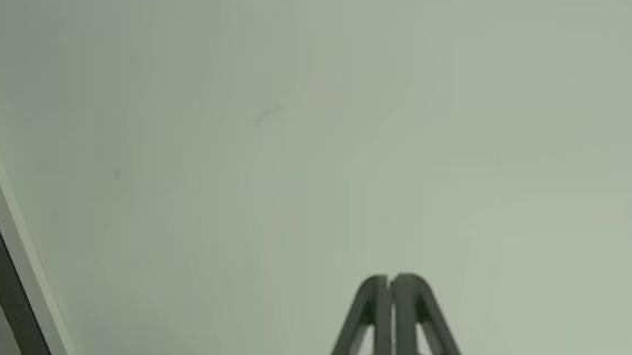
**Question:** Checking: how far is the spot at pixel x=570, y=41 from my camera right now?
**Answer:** 509mm.

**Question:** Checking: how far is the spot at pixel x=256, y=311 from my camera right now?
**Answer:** 686mm.

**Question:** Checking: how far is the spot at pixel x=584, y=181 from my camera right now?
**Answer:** 559mm.

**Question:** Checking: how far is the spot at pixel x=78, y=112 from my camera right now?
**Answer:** 605mm.

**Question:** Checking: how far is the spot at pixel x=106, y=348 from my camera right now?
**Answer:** 746mm.

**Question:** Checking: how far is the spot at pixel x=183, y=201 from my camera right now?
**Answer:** 633mm.

